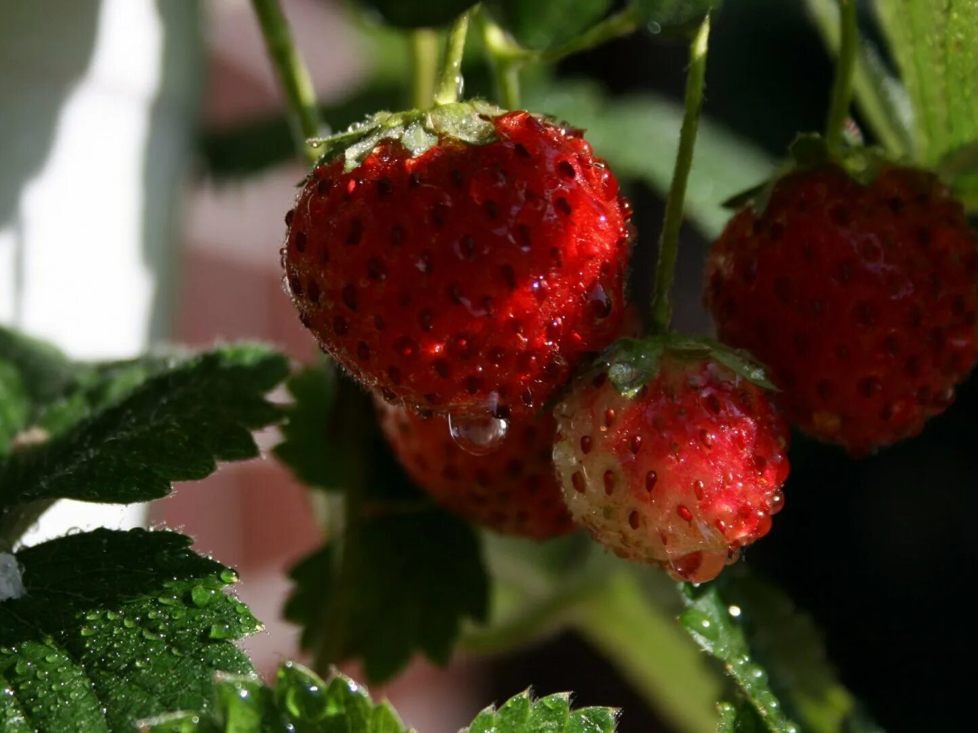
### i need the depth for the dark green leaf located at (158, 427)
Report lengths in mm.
129 mm.

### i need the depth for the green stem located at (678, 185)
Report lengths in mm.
124 mm.

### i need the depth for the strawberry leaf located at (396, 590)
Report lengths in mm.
166 mm.

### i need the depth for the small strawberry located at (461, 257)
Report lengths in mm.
118 mm.

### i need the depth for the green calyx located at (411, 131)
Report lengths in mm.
121 mm.

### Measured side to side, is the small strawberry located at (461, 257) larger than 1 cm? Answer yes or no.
Yes.

